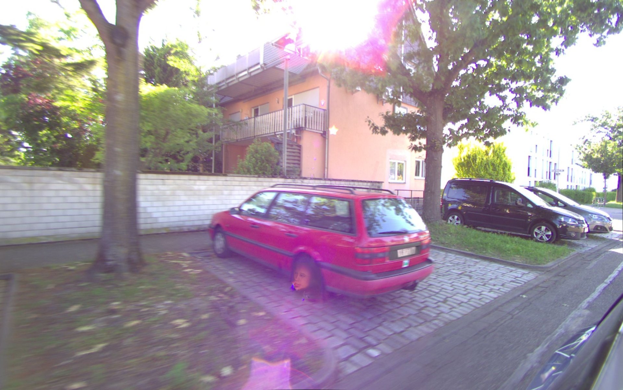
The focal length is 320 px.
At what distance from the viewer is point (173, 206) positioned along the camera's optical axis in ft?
25.9

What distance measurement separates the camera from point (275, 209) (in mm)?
4870

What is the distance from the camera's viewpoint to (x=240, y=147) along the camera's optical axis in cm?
2104

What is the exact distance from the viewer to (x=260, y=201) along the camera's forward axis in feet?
17.4

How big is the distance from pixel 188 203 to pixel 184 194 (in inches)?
9.3

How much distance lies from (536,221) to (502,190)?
1.31 m

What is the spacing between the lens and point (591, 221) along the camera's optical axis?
36.6 ft

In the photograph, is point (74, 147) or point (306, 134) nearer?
point (306, 134)

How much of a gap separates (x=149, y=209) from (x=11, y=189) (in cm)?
241

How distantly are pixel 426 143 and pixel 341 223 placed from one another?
22.5ft

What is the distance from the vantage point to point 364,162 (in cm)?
1705

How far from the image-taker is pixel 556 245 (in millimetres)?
8247

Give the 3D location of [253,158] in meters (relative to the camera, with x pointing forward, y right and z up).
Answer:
(13.06, -2.16, 1.29)

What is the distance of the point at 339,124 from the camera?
15712mm

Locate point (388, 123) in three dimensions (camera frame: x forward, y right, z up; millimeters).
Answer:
(11098, 2786, 2249)

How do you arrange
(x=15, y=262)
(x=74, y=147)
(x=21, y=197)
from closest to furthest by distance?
(x=15, y=262)
(x=21, y=197)
(x=74, y=147)

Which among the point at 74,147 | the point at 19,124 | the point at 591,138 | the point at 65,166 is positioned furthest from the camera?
the point at 591,138

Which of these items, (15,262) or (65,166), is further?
(65,166)

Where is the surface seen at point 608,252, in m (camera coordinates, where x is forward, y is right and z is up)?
(8.45, 7.89, -1.53)

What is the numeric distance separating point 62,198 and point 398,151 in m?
16.5

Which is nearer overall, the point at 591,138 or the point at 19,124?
the point at 19,124

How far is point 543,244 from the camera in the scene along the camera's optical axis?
8.11 metres

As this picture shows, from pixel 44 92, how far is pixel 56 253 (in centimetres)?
448
